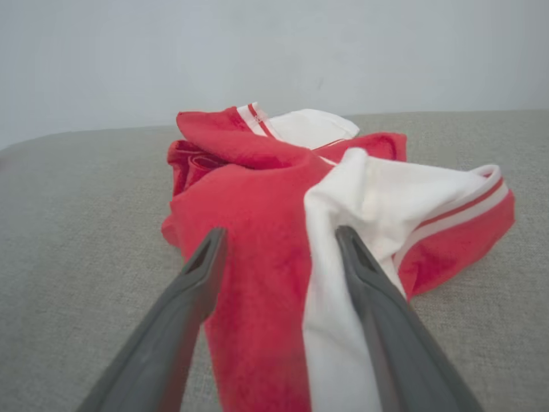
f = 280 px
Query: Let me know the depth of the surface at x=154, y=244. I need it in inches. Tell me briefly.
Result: Roughly 7.9 in.
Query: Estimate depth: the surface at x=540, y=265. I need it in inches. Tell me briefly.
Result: It's roughly 5.2 in from the lens.
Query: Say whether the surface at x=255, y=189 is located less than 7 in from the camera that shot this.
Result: yes
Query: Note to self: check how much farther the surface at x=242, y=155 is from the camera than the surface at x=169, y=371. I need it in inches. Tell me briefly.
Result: That's about 5.0 in.
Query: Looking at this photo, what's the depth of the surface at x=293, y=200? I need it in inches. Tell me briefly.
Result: Estimated at 5.0 in.
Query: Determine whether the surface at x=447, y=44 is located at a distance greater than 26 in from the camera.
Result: no
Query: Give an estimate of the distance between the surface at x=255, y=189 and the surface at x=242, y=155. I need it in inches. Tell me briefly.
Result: About 2.5 in.
